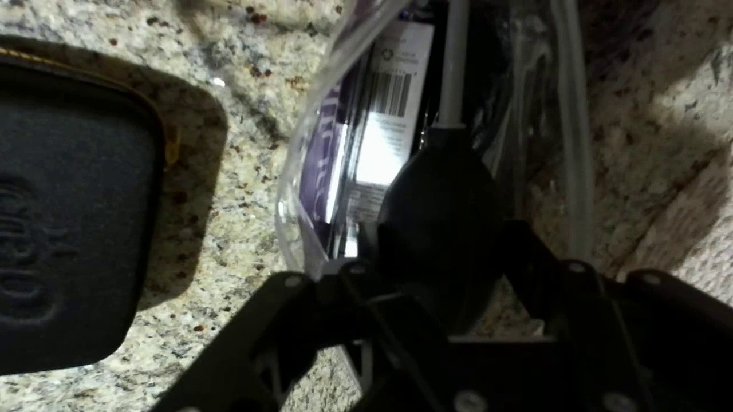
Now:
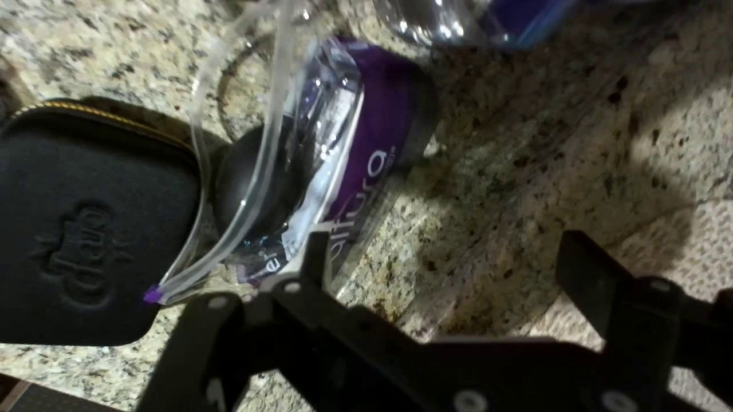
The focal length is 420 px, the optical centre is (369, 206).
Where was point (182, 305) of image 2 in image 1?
[173, 301]
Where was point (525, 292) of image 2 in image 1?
[609, 230]
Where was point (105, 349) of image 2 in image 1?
[87, 365]
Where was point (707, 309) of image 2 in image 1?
on the gripper
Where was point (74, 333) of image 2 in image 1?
[24, 358]
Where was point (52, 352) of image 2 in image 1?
[21, 377]
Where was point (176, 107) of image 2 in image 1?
[112, 41]
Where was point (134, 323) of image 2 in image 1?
[102, 334]
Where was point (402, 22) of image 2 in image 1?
out of view
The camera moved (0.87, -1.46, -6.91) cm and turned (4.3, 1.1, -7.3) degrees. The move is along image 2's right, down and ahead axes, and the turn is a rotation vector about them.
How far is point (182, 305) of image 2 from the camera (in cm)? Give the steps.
Same point in image 1: (173, 301)
Lens distortion: small
Without the rotation = (173, 301) rotated by (-4.3, -1.1, 7.3) degrees = (147, 309)
Shift in x = 147 - 182 = -35 px
Pixels from centre = 147 - 369 = -222 px
Depth = (focal length · move right - pixels from centre · move ahead) / shift = (420 · 0.87 - (-222) · (-6.91)) / (-35) = (365.4 - 1534.02) / (-35) = -1168.62 / (-35) = 33.4 cm
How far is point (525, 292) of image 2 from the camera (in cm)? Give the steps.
Same point in image 1: (609, 230)
Lens distortion: small
Without the rotation = (609, 230) rotated by (-4.3, -1.1, 7.3) degrees = (594, 291)
Shift in x = 594 - 525 = 69 px
Pixels from centre = 594 - 369 = 225 px
Depth = (focal length · move right - pixels from centre · move ahead) / shift = (420 · 0.87 - 225 · (-6.91)) / 69 = (365.4 - (-1554.75)) / 69 = 1920.15 / 69 = 27.8 cm
